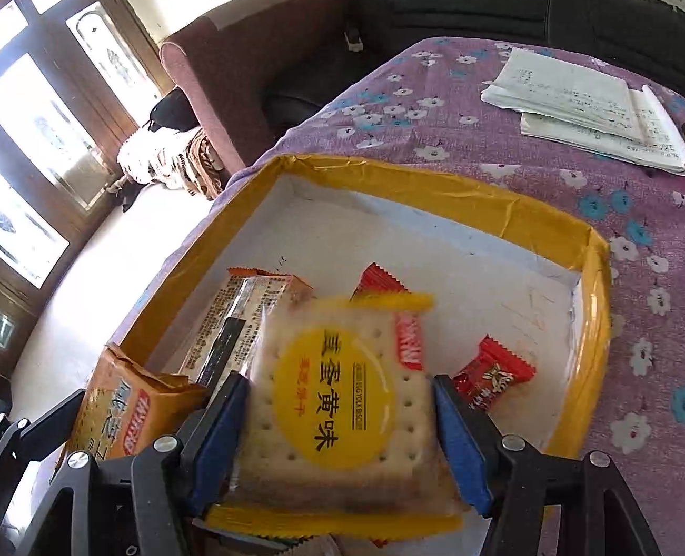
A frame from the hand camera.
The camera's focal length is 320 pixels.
<question>Of the spot at pixel x=247, y=502 and the spot at pixel x=169, y=85, which sits deeper in the scene?</question>
<answer>spot at pixel x=169, y=85</answer>
<question>dist the spot at pixel x=604, y=269 to the spot at pixel x=242, y=358 in centimetres?</question>
<answer>18.2</answer>
<question>As seen in the photo, which lies farther from the camera: the spot at pixel x=345, y=249 or the spot at pixel x=146, y=428?</question>
<answer>spot at pixel x=345, y=249</answer>
<question>Please tell me the depth of the spot at pixel x=604, y=269 as seen from the camera. Give it in centimetres.</question>
<answer>11.1</answer>
<question>What's the camera depth reading for the spot at pixel x=210, y=104 in centimetres?</question>
<answer>98.3</answer>
<question>Estimate the camera's range to the spot at pixel x=242, y=358. Give it in centimetres.</question>
<answer>15.7</answer>
<question>Estimate the distance that separates the spot at pixel x=345, y=249 and the spot at pixel x=146, y=428. Give it in centimetres.</question>
<answer>15.3</answer>
